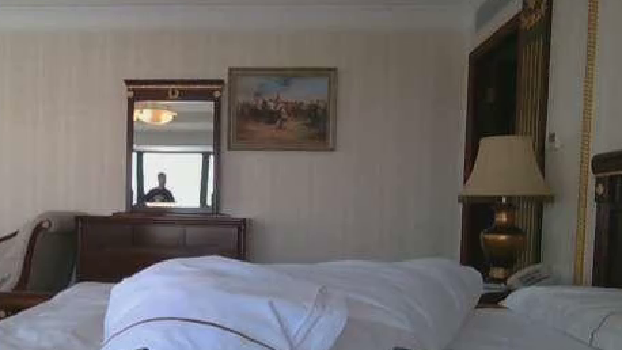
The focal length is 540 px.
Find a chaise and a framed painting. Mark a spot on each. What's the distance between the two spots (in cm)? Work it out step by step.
Chaise: pixel (30, 259), depth ≈ 341.9 cm
Framed painting: pixel (281, 107), depth ≈ 397.3 cm
Gap across the image ≈ 198.4 cm
Depth gap = 397.3 - 341.9 = 55.4 cm
Total distance = √(gap across the image² + depth gap²) = √(198.4² + 55.4²) = 206.0 cm
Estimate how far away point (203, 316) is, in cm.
71.6
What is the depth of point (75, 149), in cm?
410.1
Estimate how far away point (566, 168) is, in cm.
249.5
